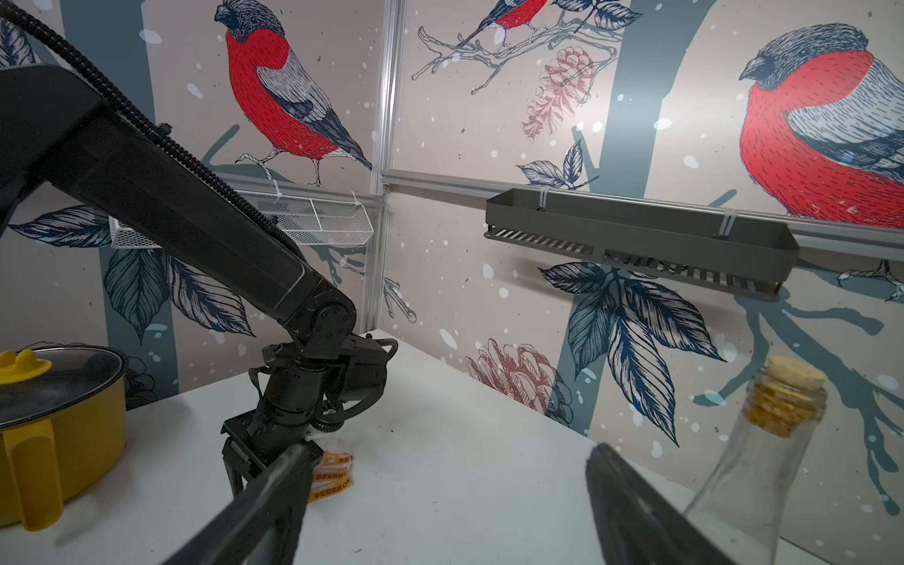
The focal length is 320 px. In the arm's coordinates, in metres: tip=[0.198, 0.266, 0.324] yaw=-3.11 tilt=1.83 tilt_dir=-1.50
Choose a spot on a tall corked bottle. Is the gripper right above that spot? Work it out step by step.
Tall corked bottle: at (736, 509)
Spot straight below the gripper: below the image
Offset right in the image: about 0.171 m
Offset up in the image: about 0.069 m
Image right, in the arm's axes = (cos(yaw), sin(yaw)) = (cos(-3.11), sin(-3.11)) = (-1.000, -0.032)
Image up, in the arm's axes = (-sin(yaw), cos(yaw)) = (0.032, -1.000)
Move = offset right * image right + offset up * image up = 0.171 * (-1.000, -0.032) + 0.069 * (0.032, -1.000) = (-0.169, -0.074) m
New position = tip + move = (0.198, 0.266) + (-0.169, -0.074) = (0.029, 0.192) m
Length of the move = sqrt((-0.169)^2 + (-0.074)^2) = 0.184 m
Lined up (within 0.02 m)? 0.184 >= 0.02, so no
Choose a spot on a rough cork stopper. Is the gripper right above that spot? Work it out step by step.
Rough cork stopper: at (786, 397)
Spot straight below the gripper: below the image
Offset right in the image: about 0.174 m
Offset up in the image: about 0.067 m
Image right, in the arm's axes = (cos(yaw), sin(yaw)) = (cos(-3.11), sin(-3.11)) = (-1.000, -0.032)
Image up, in the arm's axes = (-sin(yaw), cos(yaw)) = (0.032, -1.000)
Move = offset right * image right + offset up * image up = 0.174 * (-1.000, -0.032) + 0.067 * (0.032, -1.000) = (-0.172, -0.073) m
New position = tip + move = (0.198, 0.266) + (-0.172, -0.073) = (0.026, 0.193) m
Length of the move = sqrt((-0.172)^2 + (-0.073)^2) = 0.187 m
Lined up (within 0.02 m)? 0.187 >= 0.02, so no
